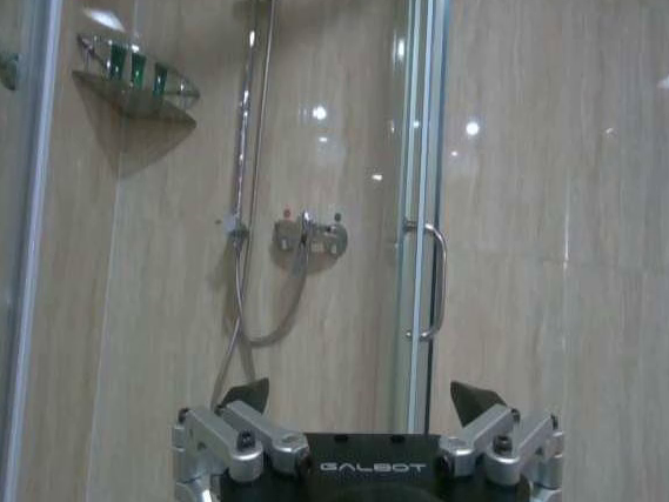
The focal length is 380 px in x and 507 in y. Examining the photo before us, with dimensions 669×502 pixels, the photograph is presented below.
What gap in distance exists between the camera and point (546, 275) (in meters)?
1.067

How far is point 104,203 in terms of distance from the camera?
3.460 ft

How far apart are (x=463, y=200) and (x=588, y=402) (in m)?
0.543

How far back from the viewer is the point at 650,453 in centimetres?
101.7

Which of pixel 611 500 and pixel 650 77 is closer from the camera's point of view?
pixel 611 500

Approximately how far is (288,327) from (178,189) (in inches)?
17.10

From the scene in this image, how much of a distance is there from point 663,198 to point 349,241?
2.985 feet

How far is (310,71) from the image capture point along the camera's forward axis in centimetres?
113.0

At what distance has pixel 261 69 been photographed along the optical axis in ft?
3.668

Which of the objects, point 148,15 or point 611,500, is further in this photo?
point 148,15

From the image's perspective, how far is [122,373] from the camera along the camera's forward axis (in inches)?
41.44

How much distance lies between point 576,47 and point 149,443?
4.852ft

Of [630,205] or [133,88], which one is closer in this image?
[133,88]

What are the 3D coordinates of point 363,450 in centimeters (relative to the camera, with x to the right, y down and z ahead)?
(1.1, 5.3, 13.5)

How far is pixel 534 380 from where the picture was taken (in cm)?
104.2

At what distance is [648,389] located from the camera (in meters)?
1.034

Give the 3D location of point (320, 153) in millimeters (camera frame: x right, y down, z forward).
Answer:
(-40, -213, 1112)

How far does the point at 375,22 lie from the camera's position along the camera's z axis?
3.730 feet

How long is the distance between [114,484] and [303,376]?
0.548m

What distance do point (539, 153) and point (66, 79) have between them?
1231 millimetres

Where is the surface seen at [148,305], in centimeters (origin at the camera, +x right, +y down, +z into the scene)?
(-51.8, 11.3, 107.3)
